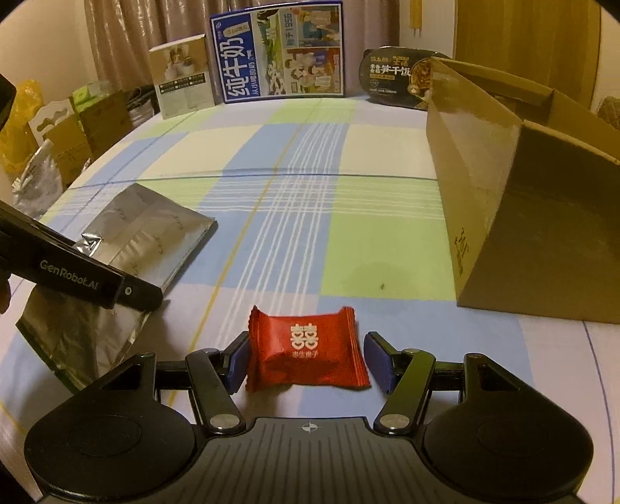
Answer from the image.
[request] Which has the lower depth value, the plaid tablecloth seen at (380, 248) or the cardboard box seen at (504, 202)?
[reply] The cardboard box.
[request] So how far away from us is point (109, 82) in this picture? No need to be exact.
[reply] 1.00 metres.
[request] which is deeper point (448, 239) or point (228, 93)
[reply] Point (228, 93).
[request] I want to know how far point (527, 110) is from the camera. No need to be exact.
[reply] 0.29 metres.
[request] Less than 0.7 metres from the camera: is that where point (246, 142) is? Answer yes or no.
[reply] Yes.
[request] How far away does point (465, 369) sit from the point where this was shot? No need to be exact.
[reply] 0.08 metres.
